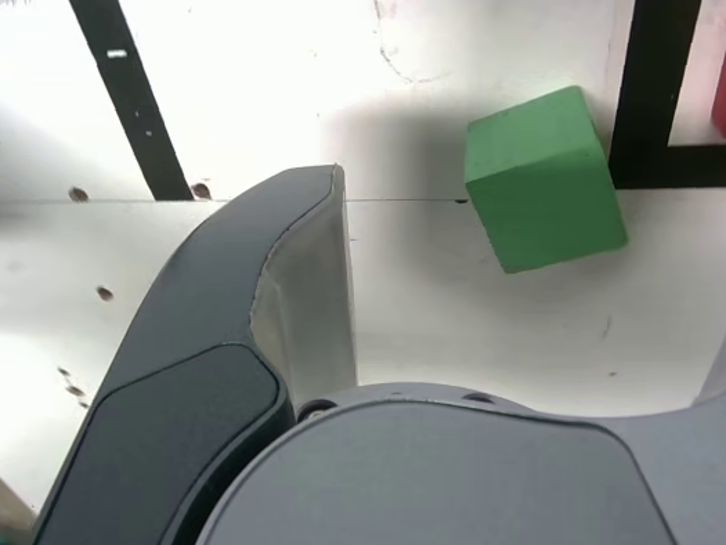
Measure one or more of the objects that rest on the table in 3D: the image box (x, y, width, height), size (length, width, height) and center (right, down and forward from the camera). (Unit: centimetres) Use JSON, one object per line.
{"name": "green cube", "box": [465, 87, 163, 185], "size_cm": [4.0, 3.8, 4.2], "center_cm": [5.9, -3.2, 18.0]}

